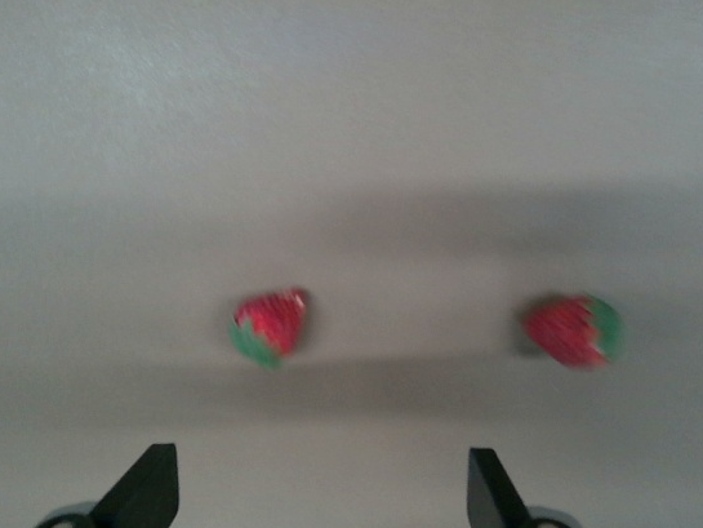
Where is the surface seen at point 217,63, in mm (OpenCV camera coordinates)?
(-55, -83, 208)

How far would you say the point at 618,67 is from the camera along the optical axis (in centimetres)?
20.5

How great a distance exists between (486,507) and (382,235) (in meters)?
0.127

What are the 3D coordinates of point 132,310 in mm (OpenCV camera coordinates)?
(-104, 22, 236)

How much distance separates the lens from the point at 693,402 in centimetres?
24.2

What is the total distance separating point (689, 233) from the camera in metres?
0.221

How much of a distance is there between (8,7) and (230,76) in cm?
9.2

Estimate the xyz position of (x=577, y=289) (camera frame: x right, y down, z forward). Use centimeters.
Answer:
(10.5, 1.2, 22.9)

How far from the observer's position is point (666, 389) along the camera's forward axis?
0.241 metres

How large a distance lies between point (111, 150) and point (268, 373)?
4.86 inches

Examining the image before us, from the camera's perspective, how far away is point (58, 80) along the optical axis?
21.1 centimetres

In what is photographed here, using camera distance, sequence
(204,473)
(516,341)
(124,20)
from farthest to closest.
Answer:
(204,473) → (516,341) → (124,20)

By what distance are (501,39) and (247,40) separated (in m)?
0.104

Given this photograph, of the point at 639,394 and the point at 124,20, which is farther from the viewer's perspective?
the point at 639,394

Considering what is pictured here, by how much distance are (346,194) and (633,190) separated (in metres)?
0.127

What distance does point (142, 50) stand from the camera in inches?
8.18

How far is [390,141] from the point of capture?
0.704 ft

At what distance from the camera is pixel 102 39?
8.15 inches

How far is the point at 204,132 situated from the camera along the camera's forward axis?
0.707 feet

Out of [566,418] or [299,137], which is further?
[566,418]

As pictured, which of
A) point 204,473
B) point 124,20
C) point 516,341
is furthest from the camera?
point 204,473

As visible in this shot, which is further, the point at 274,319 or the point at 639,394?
the point at 639,394

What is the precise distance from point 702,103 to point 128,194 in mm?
250
